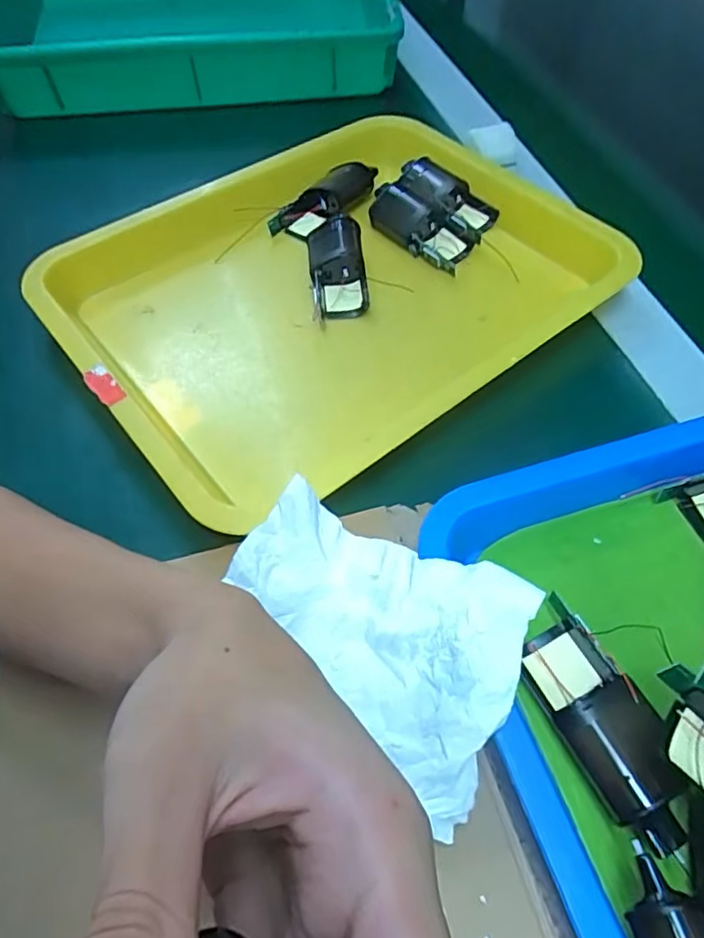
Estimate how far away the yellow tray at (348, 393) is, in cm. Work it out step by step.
Edges: (175, 499), (588, 213)
Actual size ≈ 33.6 cm
Size in the image = sqrt((588 - 175)^2 + (499 - 213)^2) = 502 px
Focal length ≈ 600 px
Distance = focal length * actual size / size in the image = 600 * 33.6 / 502 = 40.2 cm
